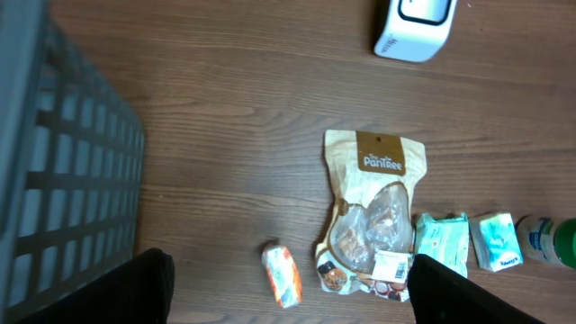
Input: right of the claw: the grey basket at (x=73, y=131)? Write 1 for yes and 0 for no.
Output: 0
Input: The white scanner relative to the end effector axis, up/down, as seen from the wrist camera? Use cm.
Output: 5.5cm up
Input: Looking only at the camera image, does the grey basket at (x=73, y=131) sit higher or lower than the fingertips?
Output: higher
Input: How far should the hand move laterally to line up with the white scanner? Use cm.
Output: 17.1cm to the right
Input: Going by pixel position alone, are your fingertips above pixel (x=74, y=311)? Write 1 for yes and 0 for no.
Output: 1
